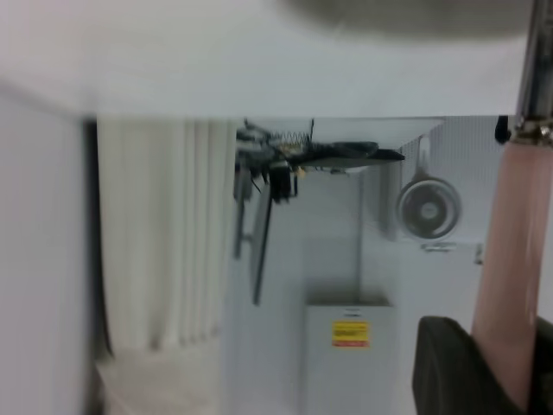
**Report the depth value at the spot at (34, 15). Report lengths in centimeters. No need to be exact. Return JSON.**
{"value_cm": 33}

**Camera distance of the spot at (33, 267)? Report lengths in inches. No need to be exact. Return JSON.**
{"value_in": 22}

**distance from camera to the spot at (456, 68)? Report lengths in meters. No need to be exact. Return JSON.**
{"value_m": 0.41}

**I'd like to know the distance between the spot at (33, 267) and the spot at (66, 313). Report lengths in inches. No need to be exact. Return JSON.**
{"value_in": 4}

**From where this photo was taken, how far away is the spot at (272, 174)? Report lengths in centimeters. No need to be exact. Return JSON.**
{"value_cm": 184}

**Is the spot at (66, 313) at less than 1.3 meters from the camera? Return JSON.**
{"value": true}

